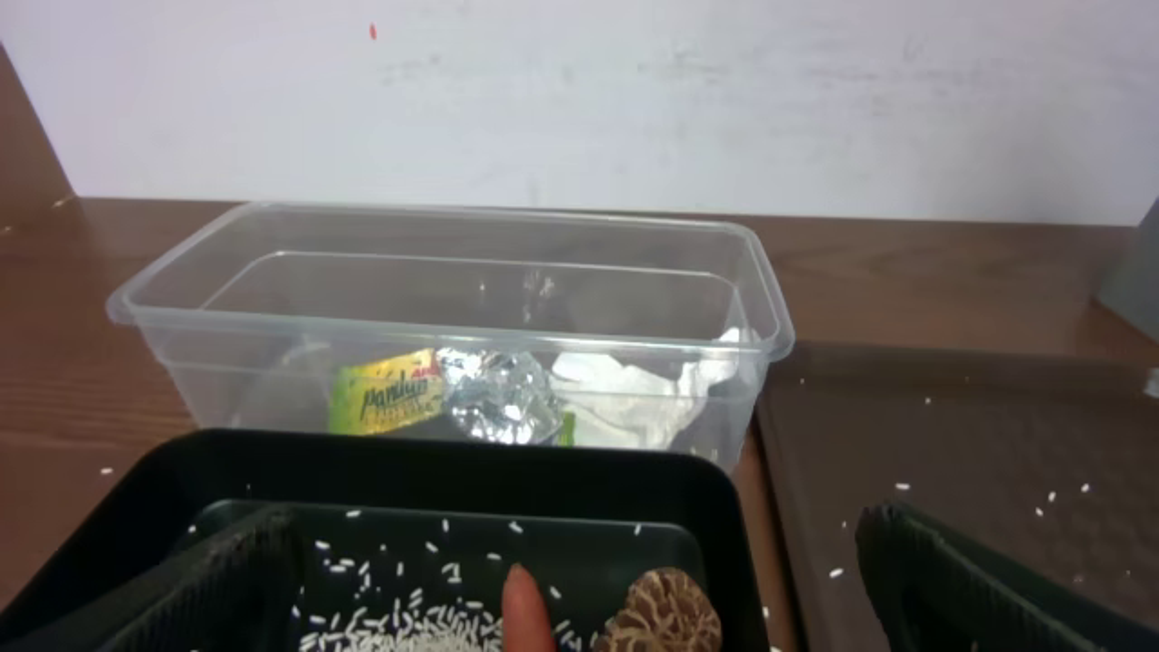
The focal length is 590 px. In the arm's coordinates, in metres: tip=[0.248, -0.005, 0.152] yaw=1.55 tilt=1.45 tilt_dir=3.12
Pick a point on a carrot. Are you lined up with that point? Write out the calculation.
Carrot: pixel (526, 613)
Where the gripper would land if lowered straight down: below the picture
Gap right in the picture ≈ -0.015 m
Gap up in the picture ≈ 0.070 m
Picture right, in the arm's axes = (cos(yaw), sin(yaw)) = (cos(1.55), sin(1.55)) = (0.021, 1.000)
Picture up, in the arm's axes = (-sin(yaw), cos(yaw)) = (-1.000, 0.021)
Move = gap right * picture right + gap up * picture up = -0.015 * (0.021, 1.000) + 0.070 * (-1.000, 0.021) = (-0.070, -0.014) m
Goal = tip + move = (0.248, -0.005) + (-0.070, -0.014) = (0.178, -0.019) m
Length of the move = sqrt((-0.070)^2 + (-0.014)^2) = 0.071 m
Lined up (within 0.02 m)? 0.071 >= 0.02, so no
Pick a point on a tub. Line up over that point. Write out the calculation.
Tub: pixel (453, 310)
Where the gripper would land if lowered straight down: below the picture
Gap right in the picture ≈ -0.083 m
Gap up in the picture ≈ 0.276 m
Picture right, in the arm's axes = (cos(yaw), sin(yaw)) = (cos(1.55), sin(1.55)) = (0.021, 1.000)
Picture up, in the arm's axes = (-sin(yaw), cos(yaw)) = (-1.000, 0.021)
Move = gap right * picture right + gap up * picture up = -0.083 * (0.021, 1.000) + 0.276 * (-1.000, 0.021) = (-0.278, -0.077) m
Goal = tip + move = (0.248, -0.005) + (-0.278, -0.077) = (-0.030, -0.082) m
Length of the move = sqrt((-0.278)^2 + (-0.077)^2) = 0.288 m
Lined up before moving (within 0.02 m)? 0.288 >= 0.02, so no
